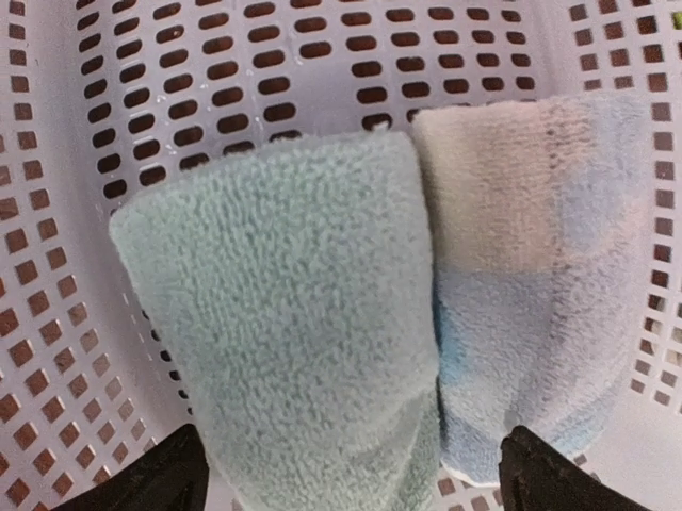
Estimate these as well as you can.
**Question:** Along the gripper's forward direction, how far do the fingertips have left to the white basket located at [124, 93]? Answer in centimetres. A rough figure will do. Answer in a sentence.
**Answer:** That'd be 5cm.

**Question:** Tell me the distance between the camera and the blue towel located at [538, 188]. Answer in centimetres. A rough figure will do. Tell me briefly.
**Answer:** 7cm from the camera.

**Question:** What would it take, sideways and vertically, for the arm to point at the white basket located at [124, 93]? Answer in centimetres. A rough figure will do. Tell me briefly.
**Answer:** 8cm to the left and 10cm up, roughly.

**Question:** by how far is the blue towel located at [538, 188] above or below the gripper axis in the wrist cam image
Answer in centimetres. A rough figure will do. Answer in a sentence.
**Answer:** The blue towel located at [538, 188] is 7cm up.

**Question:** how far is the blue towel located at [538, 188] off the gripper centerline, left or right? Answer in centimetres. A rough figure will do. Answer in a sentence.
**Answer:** I'd say 4cm to the right.

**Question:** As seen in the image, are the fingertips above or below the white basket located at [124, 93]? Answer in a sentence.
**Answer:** In the image, the fingertips are below the white basket located at [124, 93].

